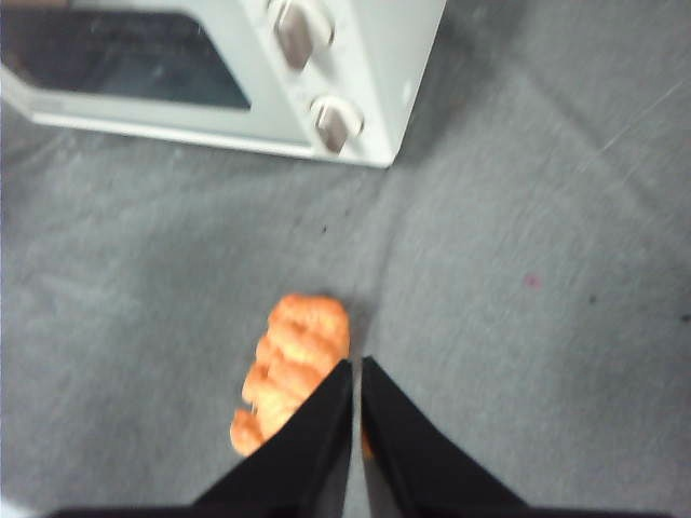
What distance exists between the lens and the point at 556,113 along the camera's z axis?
376mm

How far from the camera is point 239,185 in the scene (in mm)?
416

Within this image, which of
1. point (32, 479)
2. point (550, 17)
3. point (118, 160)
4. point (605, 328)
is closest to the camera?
point (605, 328)

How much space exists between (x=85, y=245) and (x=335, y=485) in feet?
1.329

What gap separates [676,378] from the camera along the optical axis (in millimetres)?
284

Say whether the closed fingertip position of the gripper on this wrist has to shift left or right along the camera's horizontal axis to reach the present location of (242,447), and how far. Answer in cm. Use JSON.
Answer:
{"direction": "left", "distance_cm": 7.0}

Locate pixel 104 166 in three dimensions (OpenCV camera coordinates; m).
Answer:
(-0.235, -0.086, 0.461)

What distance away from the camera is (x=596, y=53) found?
39.2cm

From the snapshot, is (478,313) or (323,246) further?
(323,246)

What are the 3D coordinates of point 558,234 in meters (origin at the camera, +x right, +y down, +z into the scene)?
(0.141, -0.016, 0.336)

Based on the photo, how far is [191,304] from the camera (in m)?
0.376

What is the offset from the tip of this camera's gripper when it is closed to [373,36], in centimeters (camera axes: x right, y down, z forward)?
(0.9, -15.0, 14.1)

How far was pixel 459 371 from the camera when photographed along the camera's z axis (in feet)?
1.023

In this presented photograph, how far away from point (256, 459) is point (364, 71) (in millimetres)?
239

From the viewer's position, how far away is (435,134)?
393 millimetres

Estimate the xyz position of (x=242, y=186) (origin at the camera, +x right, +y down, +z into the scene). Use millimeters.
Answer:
(-95, -61, 415)

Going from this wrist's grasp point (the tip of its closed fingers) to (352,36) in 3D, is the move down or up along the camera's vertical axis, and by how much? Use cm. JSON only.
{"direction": "up", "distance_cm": 14.4}

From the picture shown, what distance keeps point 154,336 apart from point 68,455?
3.89 inches

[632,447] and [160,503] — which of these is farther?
[160,503]

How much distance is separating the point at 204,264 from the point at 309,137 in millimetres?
132

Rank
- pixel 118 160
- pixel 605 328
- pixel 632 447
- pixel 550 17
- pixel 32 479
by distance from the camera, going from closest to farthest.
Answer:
pixel 632 447 < pixel 605 328 < pixel 32 479 < pixel 550 17 < pixel 118 160

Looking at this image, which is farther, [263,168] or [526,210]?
[263,168]

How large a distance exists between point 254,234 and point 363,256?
0.094 meters

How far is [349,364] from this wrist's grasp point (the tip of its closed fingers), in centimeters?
0.3

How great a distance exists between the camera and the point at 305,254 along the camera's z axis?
1.224ft

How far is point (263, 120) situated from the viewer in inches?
14.09

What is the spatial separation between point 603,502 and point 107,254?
399 millimetres
